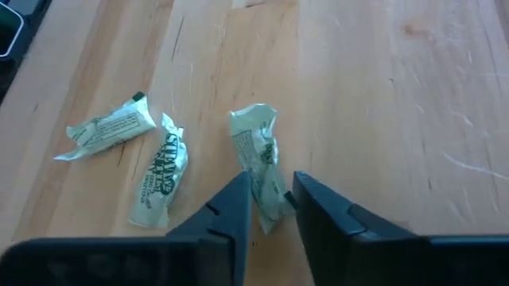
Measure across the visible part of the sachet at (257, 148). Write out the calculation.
True span: about 5.3 cm
Edge pixels: (250, 105), (272, 228)
Span in the image = sqrt((272 - 250)^2 + (228 - 105)^2) = 125 px
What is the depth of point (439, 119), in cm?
10.3
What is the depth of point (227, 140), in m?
0.127
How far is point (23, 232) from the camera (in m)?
0.145
